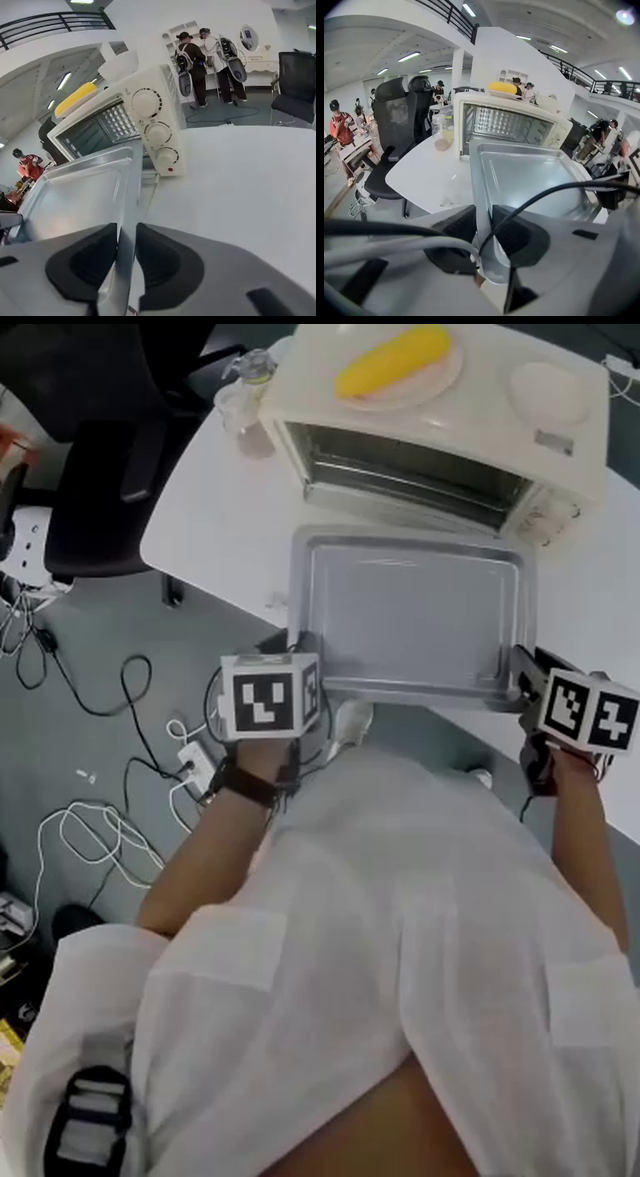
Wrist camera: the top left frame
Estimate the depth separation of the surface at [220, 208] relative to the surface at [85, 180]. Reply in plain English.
Approximately 6.9 centimetres.
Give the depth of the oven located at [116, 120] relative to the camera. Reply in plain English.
I'd say 50.6 centimetres.
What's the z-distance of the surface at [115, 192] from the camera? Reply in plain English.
That's 14.2 centimetres.
